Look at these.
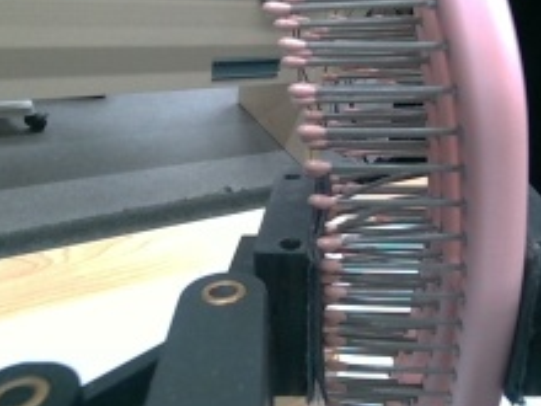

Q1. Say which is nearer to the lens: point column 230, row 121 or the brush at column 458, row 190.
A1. The brush at column 458, row 190

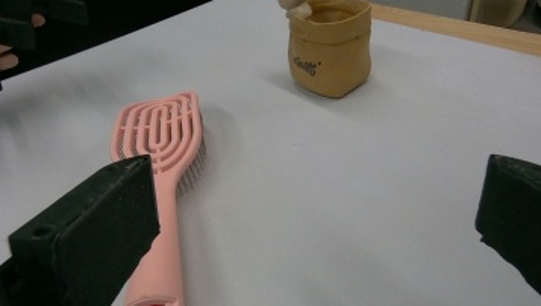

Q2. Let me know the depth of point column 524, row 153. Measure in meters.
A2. Approx. 0.23 m

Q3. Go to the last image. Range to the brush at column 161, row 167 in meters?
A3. Approx. 0.25 m

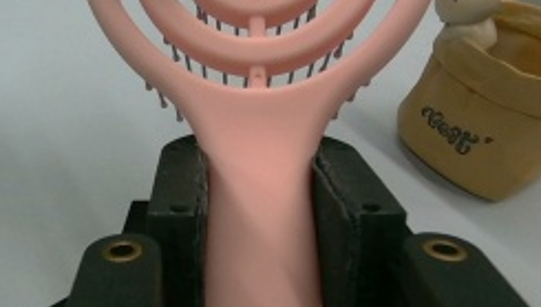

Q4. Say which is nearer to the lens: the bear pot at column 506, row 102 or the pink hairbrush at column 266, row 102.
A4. The pink hairbrush

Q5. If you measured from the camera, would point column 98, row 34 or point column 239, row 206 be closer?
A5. Point column 239, row 206

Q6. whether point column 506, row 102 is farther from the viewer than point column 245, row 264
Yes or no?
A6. Yes

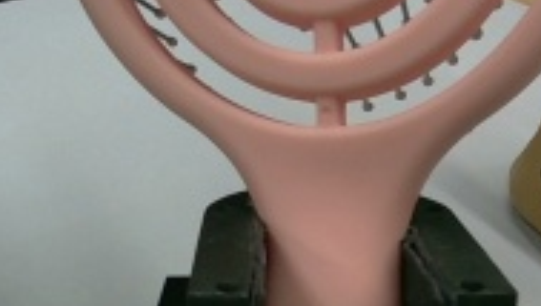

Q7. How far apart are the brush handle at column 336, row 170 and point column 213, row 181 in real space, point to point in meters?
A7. Approx. 0.23 m

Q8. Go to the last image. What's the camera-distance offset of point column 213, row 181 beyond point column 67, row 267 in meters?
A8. Approx. 0.04 m

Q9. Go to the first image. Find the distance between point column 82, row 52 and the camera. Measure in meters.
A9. Approx. 1.39 m

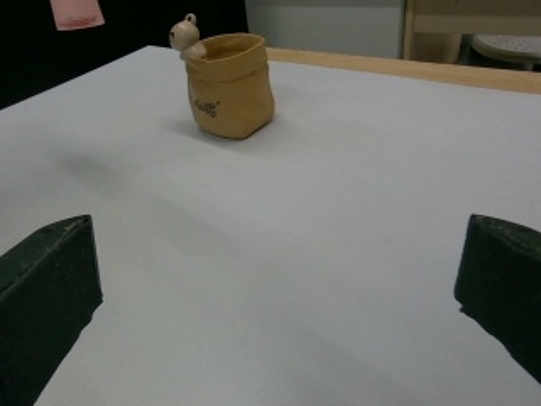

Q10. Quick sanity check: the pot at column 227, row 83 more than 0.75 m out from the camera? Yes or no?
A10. No

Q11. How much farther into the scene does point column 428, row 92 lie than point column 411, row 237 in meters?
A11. Approx. 0.14 m

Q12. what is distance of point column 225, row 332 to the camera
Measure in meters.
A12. Approx. 0.19 m

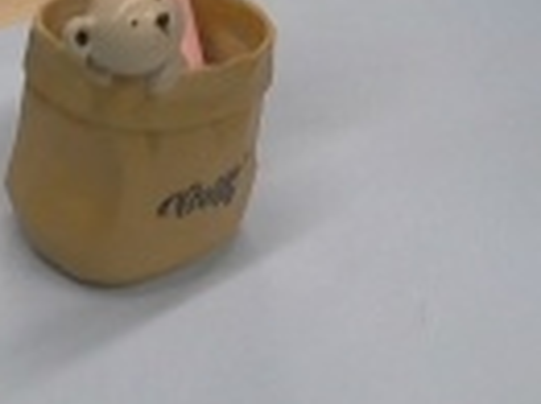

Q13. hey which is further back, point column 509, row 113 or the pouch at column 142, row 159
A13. Point column 509, row 113

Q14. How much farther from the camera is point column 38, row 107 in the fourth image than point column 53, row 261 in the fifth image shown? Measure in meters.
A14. 0.29 m

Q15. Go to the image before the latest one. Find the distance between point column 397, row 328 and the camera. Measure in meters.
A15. Approx. 0.18 m

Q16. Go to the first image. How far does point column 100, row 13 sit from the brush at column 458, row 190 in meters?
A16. Approx. 1.43 m

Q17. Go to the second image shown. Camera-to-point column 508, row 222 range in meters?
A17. Approx. 0.07 m

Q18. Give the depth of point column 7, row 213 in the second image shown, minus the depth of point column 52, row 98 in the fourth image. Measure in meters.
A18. -0.08 m

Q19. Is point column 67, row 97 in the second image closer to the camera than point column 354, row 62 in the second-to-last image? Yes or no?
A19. Yes

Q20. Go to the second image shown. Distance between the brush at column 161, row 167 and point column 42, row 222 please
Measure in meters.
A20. Approx. 0.19 m

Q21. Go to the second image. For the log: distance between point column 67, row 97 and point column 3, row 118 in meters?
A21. Approx. 0.07 m

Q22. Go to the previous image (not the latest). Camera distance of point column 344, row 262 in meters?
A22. Approx. 0.22 m

